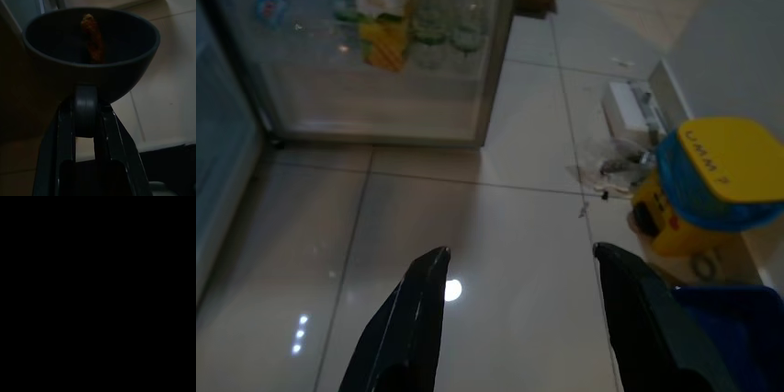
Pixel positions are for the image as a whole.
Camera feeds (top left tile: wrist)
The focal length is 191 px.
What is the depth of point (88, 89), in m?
0.10
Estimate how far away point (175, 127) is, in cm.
65.3
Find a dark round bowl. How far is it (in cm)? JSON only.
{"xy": [117, 75], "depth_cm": 10.2}
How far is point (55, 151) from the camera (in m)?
0.07
